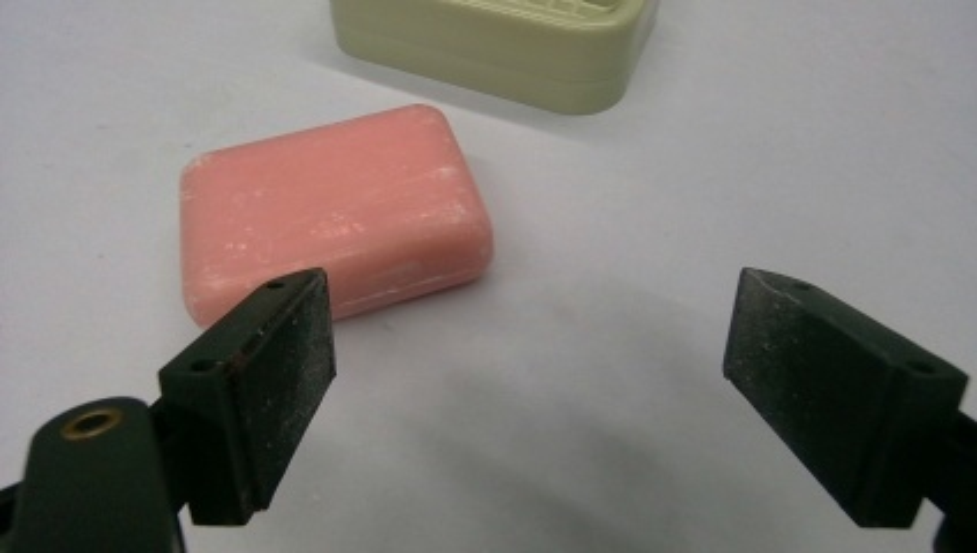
**Question:** Width of the pink soap bar please. Answer in a sentence.
**Answer:** The pink soap bar is roughly 0.05 m across.

**Question:** Estimate the true distance between the pale green soap dish seen at x=544, y=51 and the pink soap bar seen at x=346, y=199. Answer in a sentence.
**Answer:** The pink soap bar seen at x=346, y=199 lies at a distance from the pale green soap dish seen at x=544, y=51 of about 0.09 m.

**Question:** For this image, determine the depth of the pink soap bar. Answer in a sentence.
**Answer:** The pink soap bar sits 0.13 m from the camera.

**Question:** Determine the length of the pink soap bar. Answer in a sentence.
**Answer:** From one end to the other, the pink soap bar is roughly 0.07 m.

